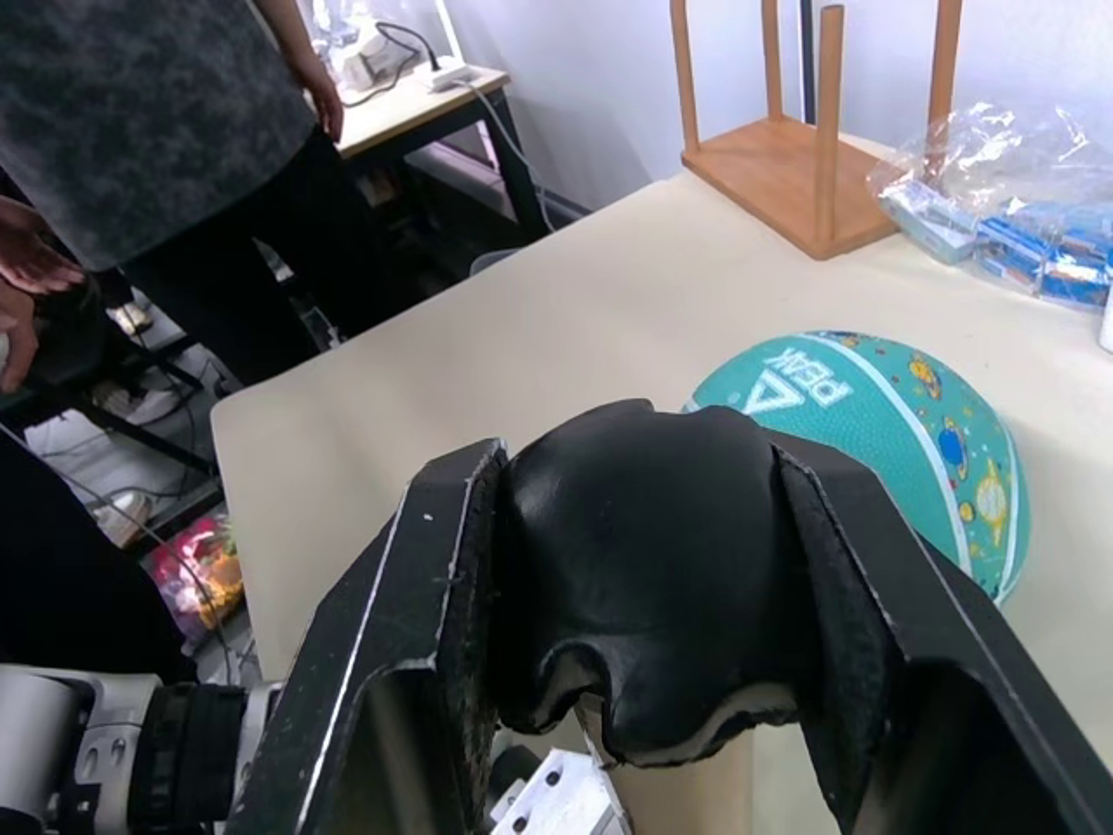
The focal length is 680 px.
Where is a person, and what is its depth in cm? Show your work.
Position in the image: (190, 159)
Endpoints: (45, 217), (342, 127)
Apparent span = sqrt((342 - 45)**2 + (217 - 127)**2) = 310 px
Actual span ~ 39.9 cm
Depth = focal length * actual span / apparent span = 680 * 39.9 / 310 = 87.5 cm
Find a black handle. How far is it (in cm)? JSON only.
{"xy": [647, 583], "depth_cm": 6.9}
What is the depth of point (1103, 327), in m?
0.456
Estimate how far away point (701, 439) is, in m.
0.082
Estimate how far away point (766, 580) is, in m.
0.070
